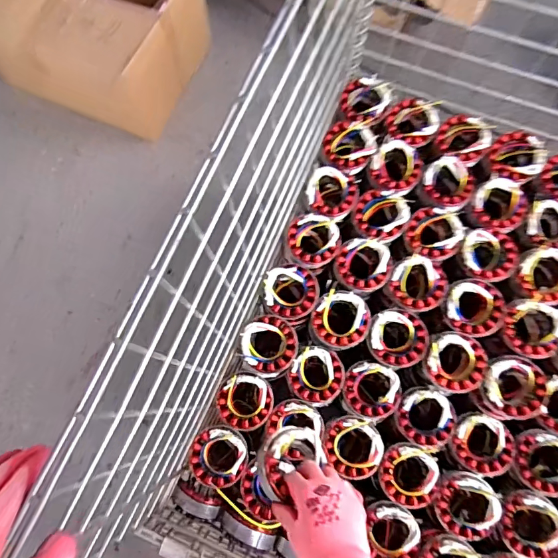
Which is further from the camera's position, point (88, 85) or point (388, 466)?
point (88, 85)

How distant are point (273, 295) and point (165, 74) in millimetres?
780

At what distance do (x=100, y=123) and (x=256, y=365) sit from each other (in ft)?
3.090

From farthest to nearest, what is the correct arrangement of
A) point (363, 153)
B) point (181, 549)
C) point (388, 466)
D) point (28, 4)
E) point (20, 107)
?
1. point (20, 107)
2. point (28, 4)
3. point (363, 153)
4. point (388, 466)
5. point (181, 549)

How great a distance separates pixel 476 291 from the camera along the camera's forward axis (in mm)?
652

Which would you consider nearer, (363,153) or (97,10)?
(363,153)

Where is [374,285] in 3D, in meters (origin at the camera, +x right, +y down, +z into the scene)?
(0.149, 0.010, 0.666)

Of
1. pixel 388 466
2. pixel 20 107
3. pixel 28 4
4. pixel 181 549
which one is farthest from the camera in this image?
pixel 20 107

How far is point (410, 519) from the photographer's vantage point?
605 millimetres

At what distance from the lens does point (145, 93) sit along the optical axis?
1094mm

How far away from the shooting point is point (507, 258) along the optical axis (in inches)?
27.00

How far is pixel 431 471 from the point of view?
628mm

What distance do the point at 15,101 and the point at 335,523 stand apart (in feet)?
4.527

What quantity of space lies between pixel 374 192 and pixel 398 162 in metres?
0.097

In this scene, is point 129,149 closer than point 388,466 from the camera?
No

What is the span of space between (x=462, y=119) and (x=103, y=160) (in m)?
0.953

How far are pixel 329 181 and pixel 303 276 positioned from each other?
0.192 metres

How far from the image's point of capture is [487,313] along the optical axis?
66.4 cm

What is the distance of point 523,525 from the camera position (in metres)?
0.666

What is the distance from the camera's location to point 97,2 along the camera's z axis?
1.018m

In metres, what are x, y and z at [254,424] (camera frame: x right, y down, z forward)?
(-0.040, 0.224, 0.645)

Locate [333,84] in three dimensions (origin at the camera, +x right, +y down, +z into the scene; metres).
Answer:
(0.094, -0.339, 0.732)

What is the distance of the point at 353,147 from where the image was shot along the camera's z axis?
74.2cm
